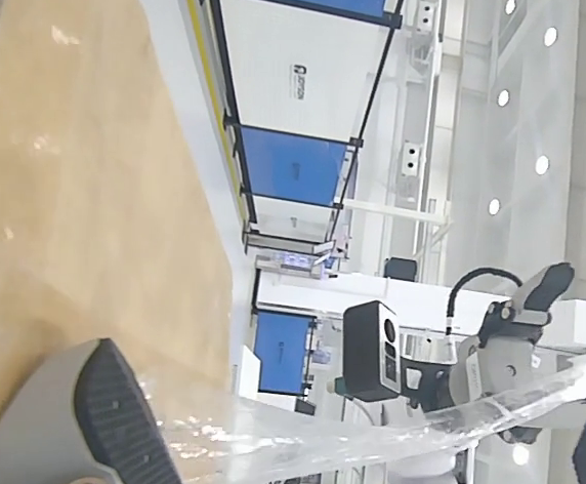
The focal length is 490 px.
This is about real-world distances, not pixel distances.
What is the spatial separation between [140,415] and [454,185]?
24.487 ft

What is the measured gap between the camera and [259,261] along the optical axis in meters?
6.883

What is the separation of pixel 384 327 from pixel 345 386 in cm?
4.9

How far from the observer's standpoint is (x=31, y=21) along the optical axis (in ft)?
0.335

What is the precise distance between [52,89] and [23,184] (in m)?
0.021

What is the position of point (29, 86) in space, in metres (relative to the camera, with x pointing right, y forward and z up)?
(-0.048, 0.103, 0.027)

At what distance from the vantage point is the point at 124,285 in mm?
152

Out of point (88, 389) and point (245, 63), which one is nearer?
point (88, 389)

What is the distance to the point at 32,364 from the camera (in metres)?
0.103

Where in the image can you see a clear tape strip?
[365,445]

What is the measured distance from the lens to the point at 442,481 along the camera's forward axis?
42.0cm

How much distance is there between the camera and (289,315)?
709.3 centimetres

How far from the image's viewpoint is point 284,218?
19.040 ft

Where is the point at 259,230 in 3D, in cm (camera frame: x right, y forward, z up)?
(-37.8, 607.8, 12.7)

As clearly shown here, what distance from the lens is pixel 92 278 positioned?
13.2cm

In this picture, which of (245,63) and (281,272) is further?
(281,272)

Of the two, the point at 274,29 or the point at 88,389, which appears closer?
the point at 88,389
